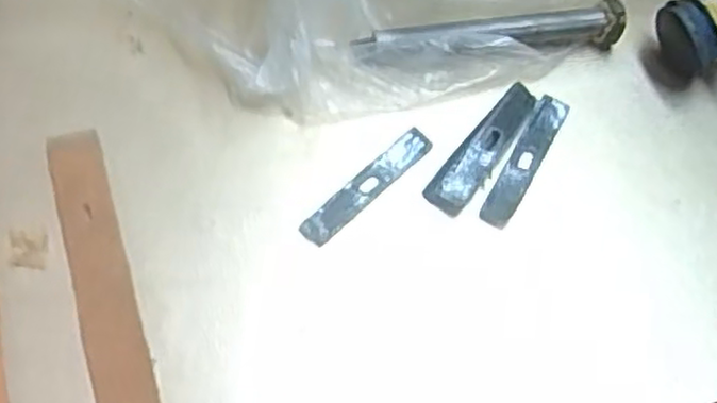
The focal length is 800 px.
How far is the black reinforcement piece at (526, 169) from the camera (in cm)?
26.3
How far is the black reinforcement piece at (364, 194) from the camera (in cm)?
25.8
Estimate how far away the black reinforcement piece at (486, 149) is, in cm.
26.3
